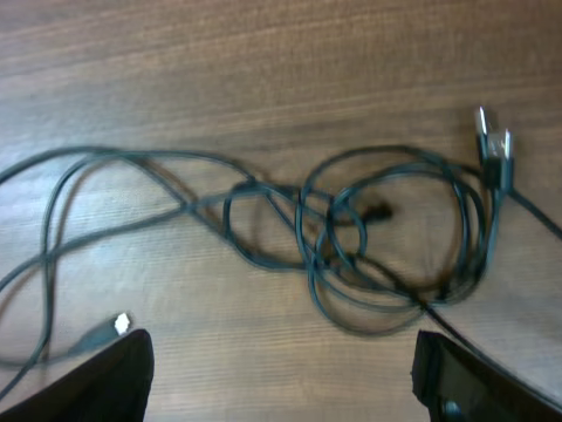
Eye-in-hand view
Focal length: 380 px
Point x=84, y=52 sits 229 millimetres from the camera.
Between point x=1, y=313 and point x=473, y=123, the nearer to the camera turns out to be point x=473, y=123.
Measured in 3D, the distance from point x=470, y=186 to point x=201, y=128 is 156 millimetres.
